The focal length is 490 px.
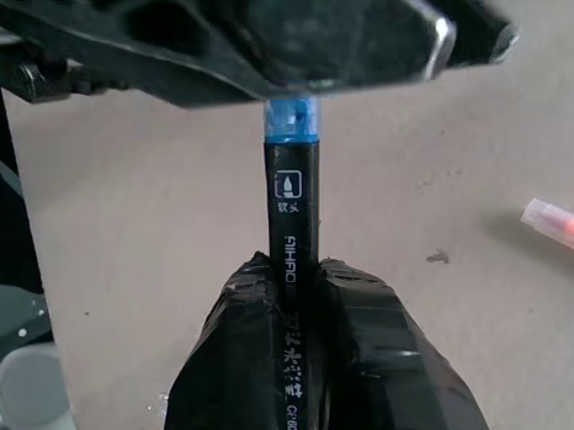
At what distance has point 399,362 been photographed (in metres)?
0.062

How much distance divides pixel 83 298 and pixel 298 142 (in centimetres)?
17.6

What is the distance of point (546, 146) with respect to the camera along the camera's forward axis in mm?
200

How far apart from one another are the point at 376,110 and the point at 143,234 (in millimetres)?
122

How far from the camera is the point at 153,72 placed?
0.061m

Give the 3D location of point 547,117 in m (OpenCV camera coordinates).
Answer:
(0.103, -0.039, 0.204)

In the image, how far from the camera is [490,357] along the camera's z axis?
17.3 centimetres

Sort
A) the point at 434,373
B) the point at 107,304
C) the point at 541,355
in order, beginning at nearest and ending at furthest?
the point at 434,373 < the point at 541,355 < the point at 107,304

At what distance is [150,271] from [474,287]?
0.444 feet

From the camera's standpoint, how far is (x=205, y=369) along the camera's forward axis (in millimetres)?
61

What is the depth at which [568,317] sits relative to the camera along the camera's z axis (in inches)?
6.81

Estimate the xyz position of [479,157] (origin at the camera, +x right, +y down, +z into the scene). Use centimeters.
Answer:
(7.8, -2.3, 20.6)

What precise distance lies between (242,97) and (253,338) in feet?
0.102

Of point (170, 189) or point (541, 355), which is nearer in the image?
point (541, 355)

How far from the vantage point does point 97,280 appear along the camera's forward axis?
22.2cm

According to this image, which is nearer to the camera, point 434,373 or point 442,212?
point 434,373

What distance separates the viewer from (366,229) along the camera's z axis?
0.205 meters

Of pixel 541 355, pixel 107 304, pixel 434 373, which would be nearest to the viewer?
pixel 434 373

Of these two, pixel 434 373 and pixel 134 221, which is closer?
pixel 434 373

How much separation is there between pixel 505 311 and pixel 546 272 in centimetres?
2.0

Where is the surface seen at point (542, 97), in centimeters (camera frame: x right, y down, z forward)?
(10.3, -4.7, 20.8)

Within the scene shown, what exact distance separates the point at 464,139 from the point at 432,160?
15 millimetres

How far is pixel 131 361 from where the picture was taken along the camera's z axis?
0.203 meters
